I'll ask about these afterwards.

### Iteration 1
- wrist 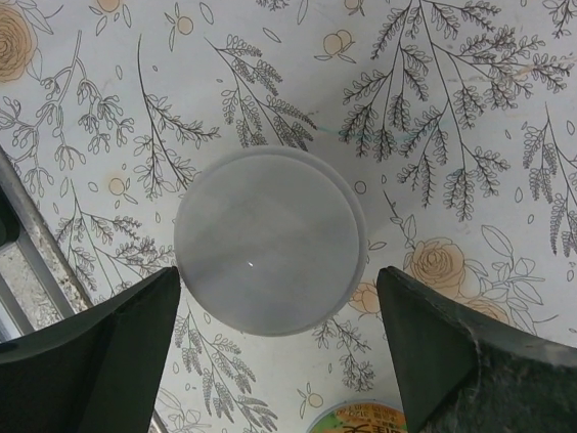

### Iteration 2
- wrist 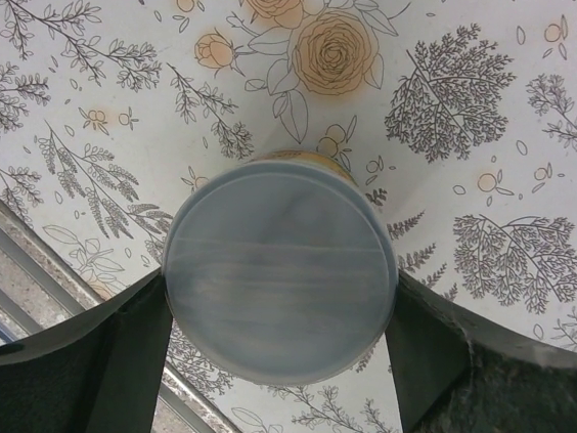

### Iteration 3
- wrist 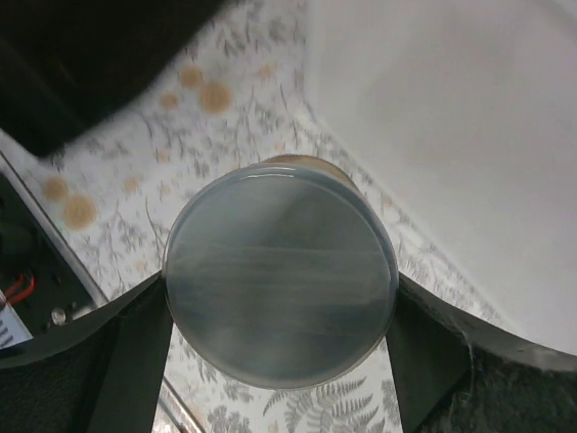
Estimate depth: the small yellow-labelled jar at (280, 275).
around 12.1 centimeters

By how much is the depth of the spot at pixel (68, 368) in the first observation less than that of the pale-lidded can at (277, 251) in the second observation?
5.1 centimeters

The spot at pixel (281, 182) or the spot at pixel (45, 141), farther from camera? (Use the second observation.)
the spot at pixel (45, 141)

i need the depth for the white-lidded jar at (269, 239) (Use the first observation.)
around 13.2 centimeters

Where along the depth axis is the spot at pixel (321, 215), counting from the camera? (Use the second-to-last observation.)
around 12.0 centimeters

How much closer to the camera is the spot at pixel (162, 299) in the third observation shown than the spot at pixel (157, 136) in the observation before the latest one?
8.2 centimeters

